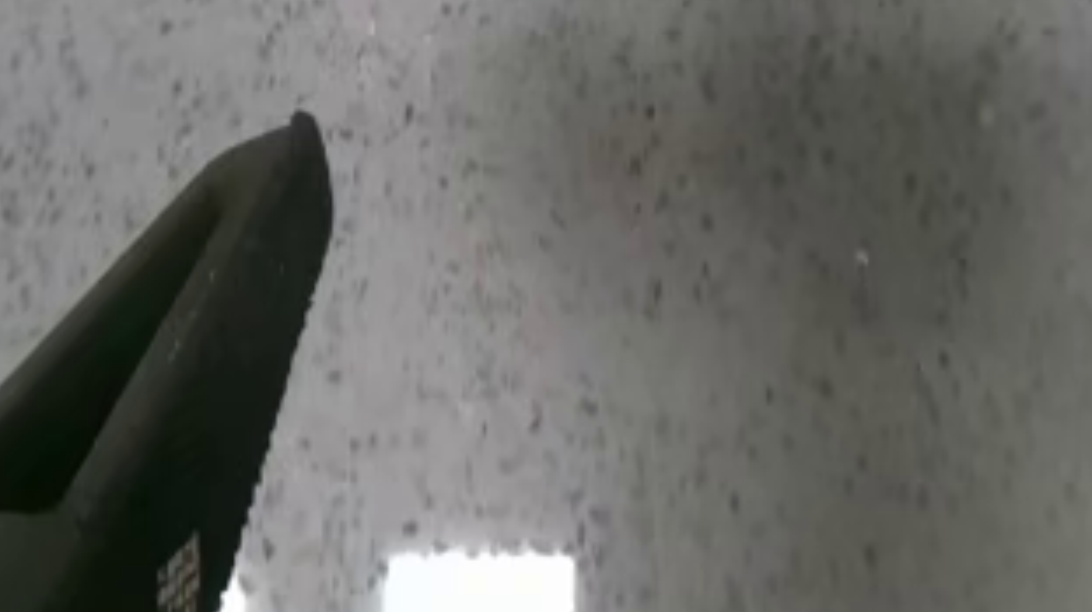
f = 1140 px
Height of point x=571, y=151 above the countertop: 0.0 cm
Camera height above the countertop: 25.0 cm
